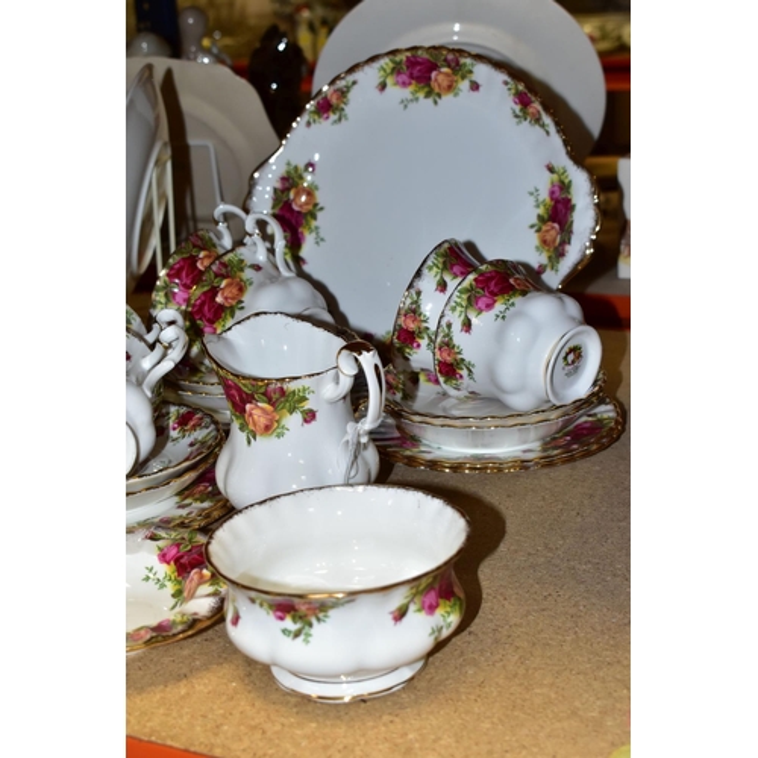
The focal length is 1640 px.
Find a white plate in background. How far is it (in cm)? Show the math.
Position in the image: (209, 137)
Opposite edges: (194, 61), (235, 237)
Span in the image = √((235 - 194)² + (237 - 61)²) = 181 px
Actual span ≈ 13.9 cm
Distance = focal length · actual span / span in the image = 1640 · 13.9 / 181 = 125.9 cm
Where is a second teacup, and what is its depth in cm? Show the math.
Position in the image: (514, 341)
Opposite edges: (440, 316), (598, 370)
Span in the image = √((598 - 440)² + (370 - 316)²) = 167 px
Actual span ≈ 8.9 cm
Distance = focal length · actual span / span in the image = 1640 · 8.9 / 167 = 87.4 cm
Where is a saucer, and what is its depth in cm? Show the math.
Position in the image: (511, 460)
Opposite edges: (384, 457), (620, 432)
Span in the image = √((620 - 384)² + (457 - 432)²) = 237 px
Actual span ≈ 12.8 cm
Distance = focal length · actual span / span in the image = 1640 · 12.8 / 237 = 88.6 cm
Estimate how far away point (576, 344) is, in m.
0.870
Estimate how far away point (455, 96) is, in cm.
101.1
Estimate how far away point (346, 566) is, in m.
0.716
